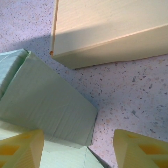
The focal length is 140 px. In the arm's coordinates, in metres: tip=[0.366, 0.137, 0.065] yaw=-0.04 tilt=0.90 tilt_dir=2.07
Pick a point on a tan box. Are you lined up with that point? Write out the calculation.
Tan box: at (120, 31)
Going straight down, the gripper lands at: (107, 132)
Error right in the image ≈ 0.034 m
Error up in the image ≈ 0.076 m
Image right, in the arm's axes = (cos(yaw), sin(yaw)) = (cos(-0.04), sin(-0.04)) = (0.999, -0.040)
Image up, in the arm's axes = (-sin(yaw), cos(yaw)) = (0.040, 0.999)
Move = error right × image right + error up × image up = 0.034 × (0.999, -0.040) + 0.076 × (0.040, 0.999) = (0.037, 0.075) m
Target = tip + move = (0.366, 0.137) + (0.037, 0.075) = (0.403, 0.212) m
Length of the move = √(0.037² + 0.075²) = 0.084 m
Lined up (within 0.02 m)? 0.084 ≥ 0.02, so no
